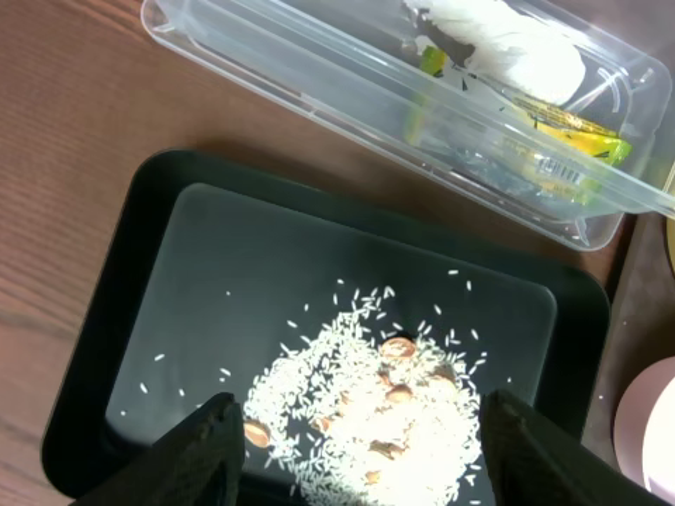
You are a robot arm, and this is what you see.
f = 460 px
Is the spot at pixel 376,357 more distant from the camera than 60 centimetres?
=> No
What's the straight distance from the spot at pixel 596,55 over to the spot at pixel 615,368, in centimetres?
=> 20.4 centimetres
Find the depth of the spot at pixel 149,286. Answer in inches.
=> 11.0 inches
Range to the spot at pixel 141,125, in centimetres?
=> 29.1 centimetres
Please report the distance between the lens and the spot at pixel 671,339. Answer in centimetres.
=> 28.3 centimetres
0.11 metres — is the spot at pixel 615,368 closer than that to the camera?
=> No
